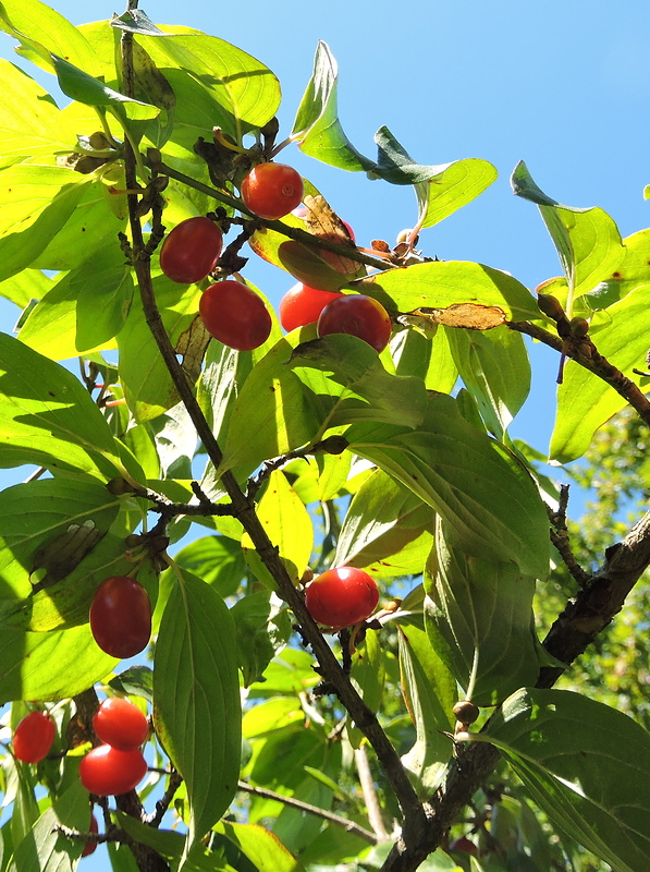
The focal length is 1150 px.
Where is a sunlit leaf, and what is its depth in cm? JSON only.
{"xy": [463, 483], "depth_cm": 23.7}
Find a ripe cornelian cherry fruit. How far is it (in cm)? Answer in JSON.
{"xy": [121, 617], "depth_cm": 24.3}
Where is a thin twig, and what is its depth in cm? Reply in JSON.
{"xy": [311, 811], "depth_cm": 37.2}
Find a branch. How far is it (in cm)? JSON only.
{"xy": [247, 513], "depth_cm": 24.6}
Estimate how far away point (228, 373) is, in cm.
27.4
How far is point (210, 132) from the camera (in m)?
0.261
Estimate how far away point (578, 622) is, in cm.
25.4
